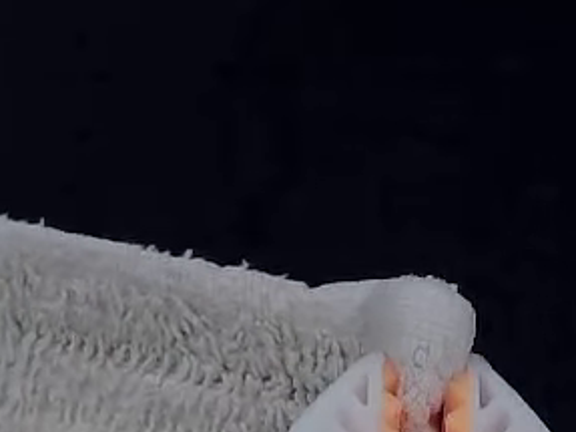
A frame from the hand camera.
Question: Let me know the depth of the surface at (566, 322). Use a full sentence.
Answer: The z-distance from the camera to the surface at (566, 322) is 26.2 cm.

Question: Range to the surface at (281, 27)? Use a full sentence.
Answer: The z-distance from the camera to the surface at (281, 27) is 33.6 cm.

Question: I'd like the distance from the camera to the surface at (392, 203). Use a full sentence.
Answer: The depth of the surface at (392, 203) is 29.0 cm.

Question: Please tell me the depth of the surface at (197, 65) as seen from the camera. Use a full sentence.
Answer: The distance from the camera to the surface at (197, 65) is 33.0 cm.

